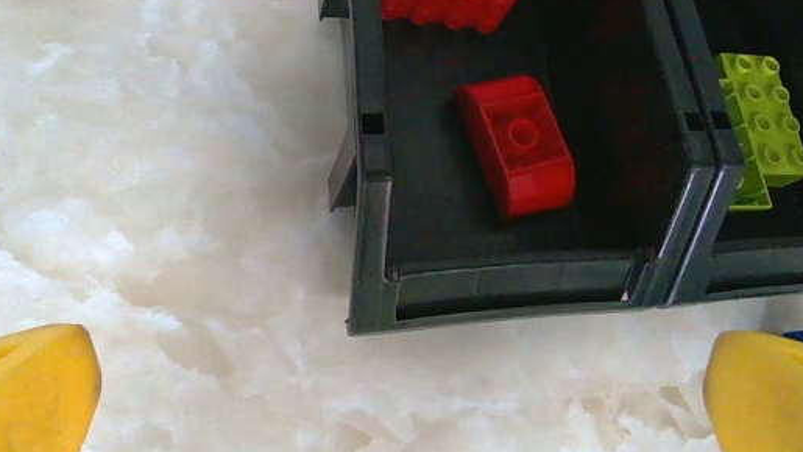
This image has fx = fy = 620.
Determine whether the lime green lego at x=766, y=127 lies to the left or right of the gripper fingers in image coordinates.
right
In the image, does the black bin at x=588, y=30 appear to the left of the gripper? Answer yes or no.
no
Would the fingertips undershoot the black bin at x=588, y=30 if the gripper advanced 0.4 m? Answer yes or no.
no
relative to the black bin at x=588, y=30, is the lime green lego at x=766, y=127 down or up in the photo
down
